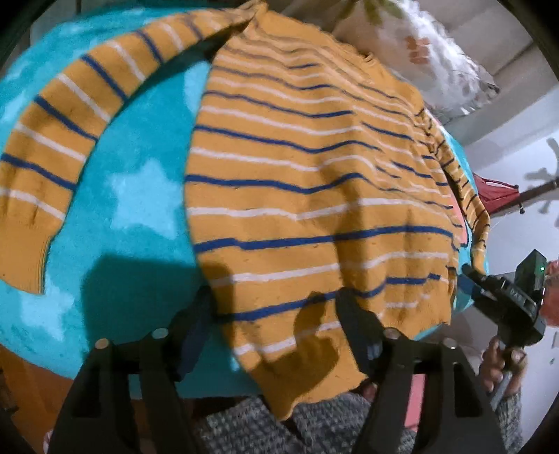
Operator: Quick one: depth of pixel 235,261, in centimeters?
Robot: 12.2cm.
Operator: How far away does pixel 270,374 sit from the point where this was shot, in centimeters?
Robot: Approximately 11.3cm.
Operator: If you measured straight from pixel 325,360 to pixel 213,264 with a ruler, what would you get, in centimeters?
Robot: Close to 9.7cm.
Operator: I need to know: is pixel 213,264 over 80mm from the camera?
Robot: Yes.
